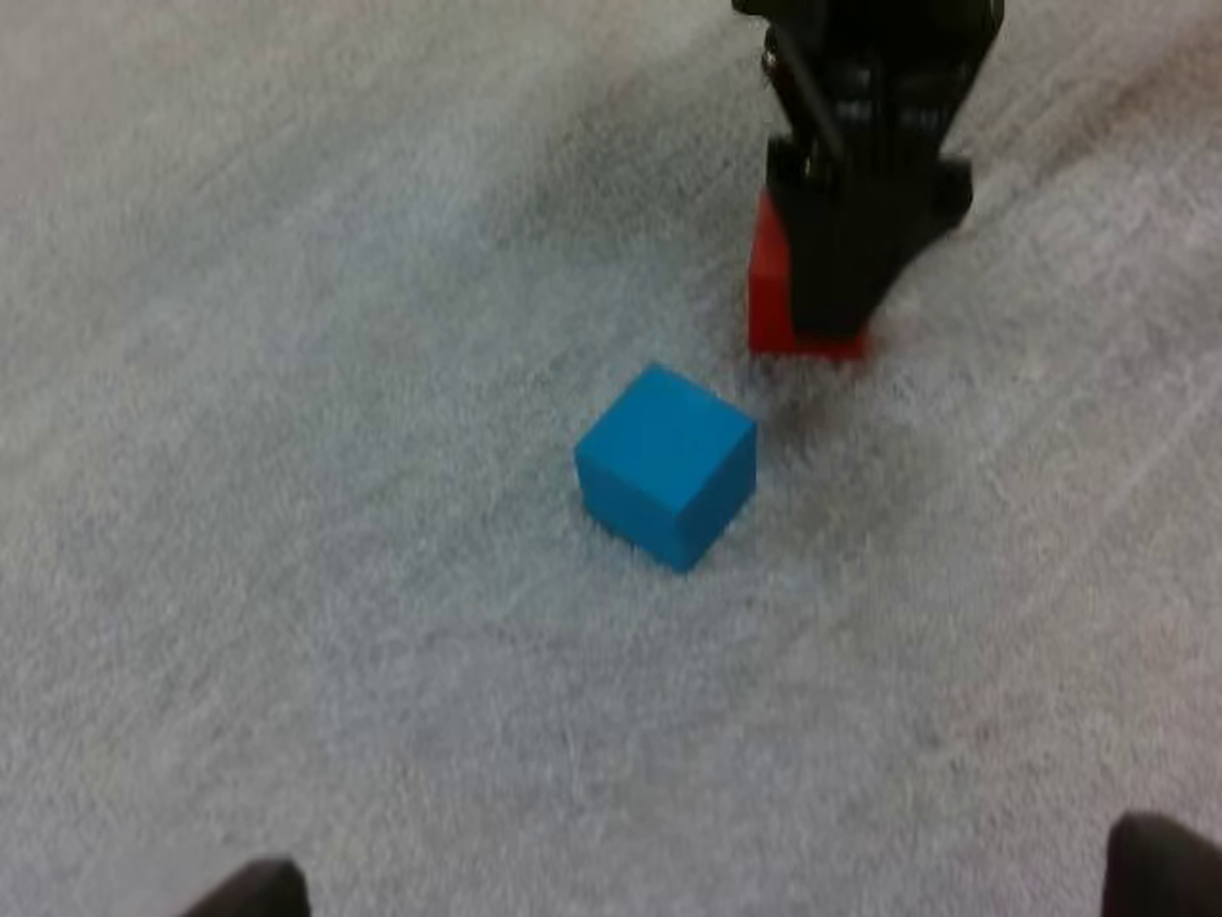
estimated width of the blue cube:
5.4 centimeters
depth reading for the blue cube:
34.2 centimeters
